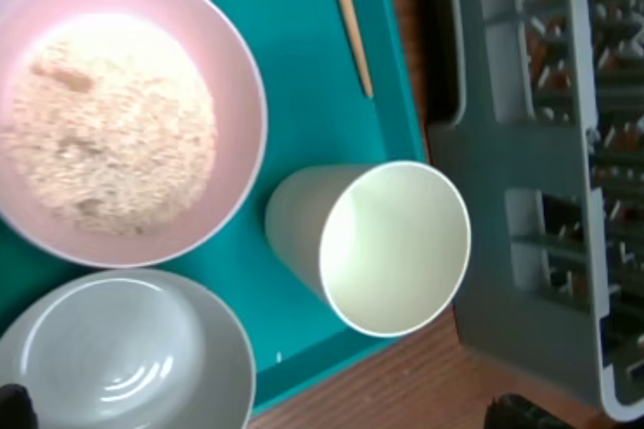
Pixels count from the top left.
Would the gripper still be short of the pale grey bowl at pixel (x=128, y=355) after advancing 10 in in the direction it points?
Nope

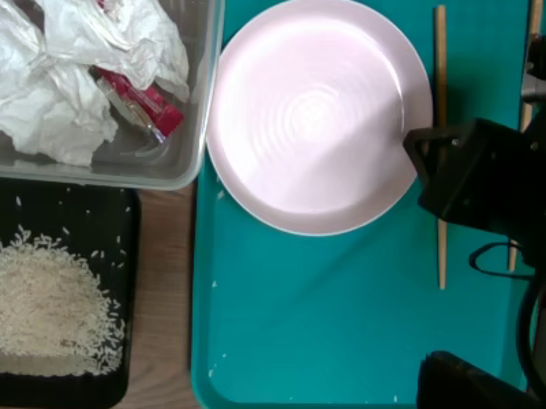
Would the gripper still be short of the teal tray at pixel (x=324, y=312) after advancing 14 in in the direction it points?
Nope

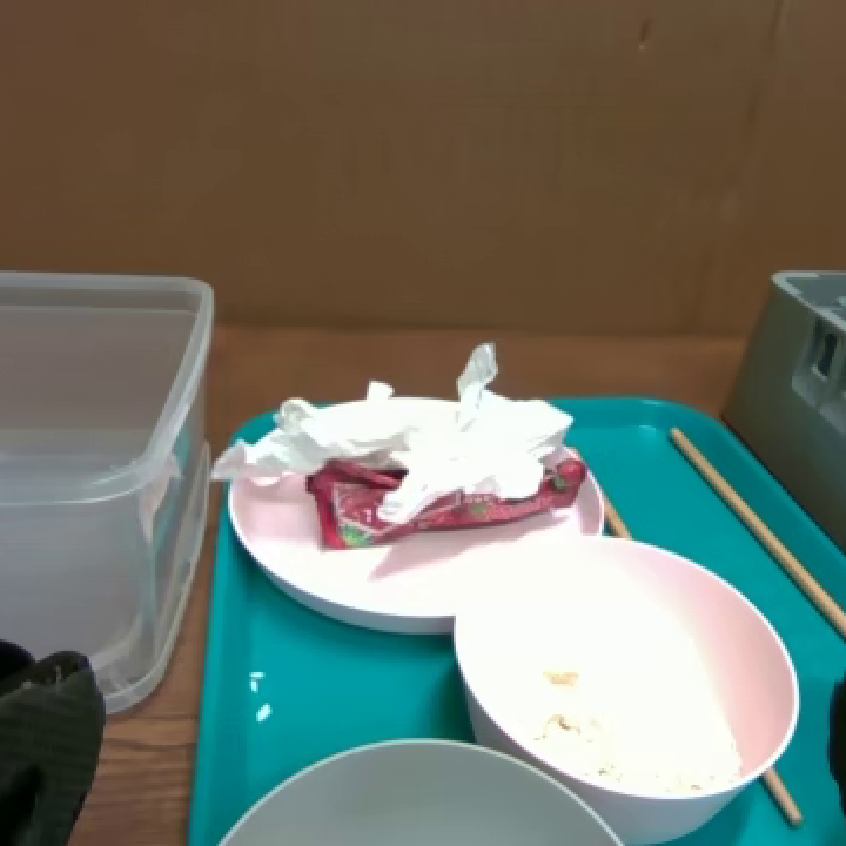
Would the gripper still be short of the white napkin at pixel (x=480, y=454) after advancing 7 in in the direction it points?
Yep

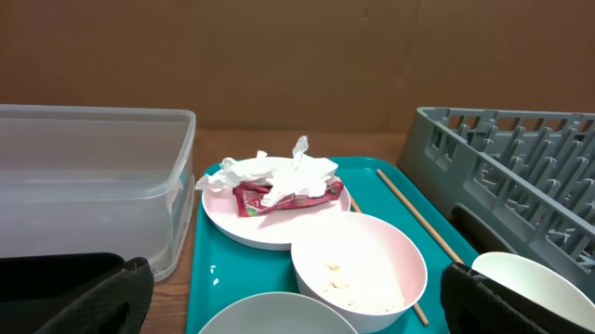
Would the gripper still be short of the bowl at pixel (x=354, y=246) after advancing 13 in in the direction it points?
Nope

